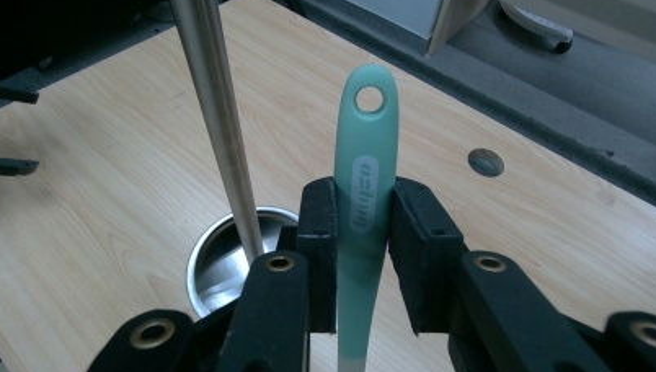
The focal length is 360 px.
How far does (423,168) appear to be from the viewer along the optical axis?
0.462 metres

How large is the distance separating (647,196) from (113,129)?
5.583ft

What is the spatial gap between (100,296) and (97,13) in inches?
58.10

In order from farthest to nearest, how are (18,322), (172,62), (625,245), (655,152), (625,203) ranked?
1. (655,152)
2. (172,62)
3. (625,203)
4. (625,245)
5. (18,322)

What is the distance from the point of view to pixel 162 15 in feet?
5.387

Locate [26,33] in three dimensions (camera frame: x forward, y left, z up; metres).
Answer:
(1.231, 1.044, 0.530)

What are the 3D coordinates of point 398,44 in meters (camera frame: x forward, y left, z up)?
(1.633, -0.330, 0.655)

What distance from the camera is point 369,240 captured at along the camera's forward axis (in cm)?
11.0

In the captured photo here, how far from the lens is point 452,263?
7.5 cm

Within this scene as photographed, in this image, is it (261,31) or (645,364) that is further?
(261,31)

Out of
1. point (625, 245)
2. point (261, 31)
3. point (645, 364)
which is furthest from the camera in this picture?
point (261, 31)

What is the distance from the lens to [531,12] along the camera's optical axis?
125.4 centimetres

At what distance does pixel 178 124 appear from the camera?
0.483 metres

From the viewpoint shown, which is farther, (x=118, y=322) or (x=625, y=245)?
(x=625, y=245)

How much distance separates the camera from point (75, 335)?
330 mm

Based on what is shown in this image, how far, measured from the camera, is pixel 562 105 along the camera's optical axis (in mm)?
1470

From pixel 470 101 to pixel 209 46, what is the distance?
5.057 ft

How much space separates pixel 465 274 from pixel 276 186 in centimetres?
37.8

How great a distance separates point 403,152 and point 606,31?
45.48 inches

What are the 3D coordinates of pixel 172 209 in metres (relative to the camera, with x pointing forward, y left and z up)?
(0.410, 0.180, -0.027)

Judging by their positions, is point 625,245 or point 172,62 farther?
point 172,62

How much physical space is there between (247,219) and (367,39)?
1594mm

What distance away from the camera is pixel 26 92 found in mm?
407
